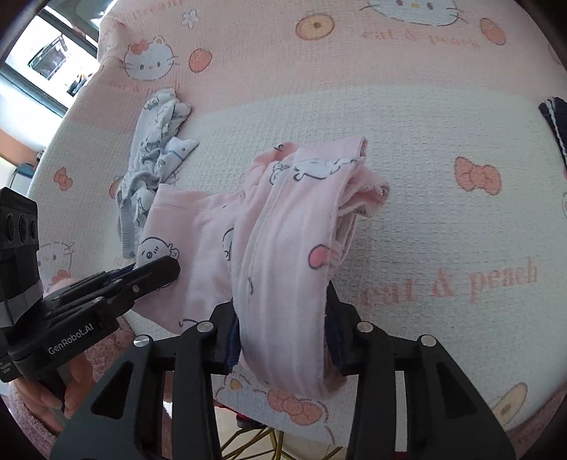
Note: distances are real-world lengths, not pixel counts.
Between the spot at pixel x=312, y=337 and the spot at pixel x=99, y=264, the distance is 20 in.
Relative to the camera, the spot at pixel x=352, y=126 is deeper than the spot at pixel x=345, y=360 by 5 in.
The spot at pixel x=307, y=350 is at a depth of 3 in.
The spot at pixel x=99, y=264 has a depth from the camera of 14 in.
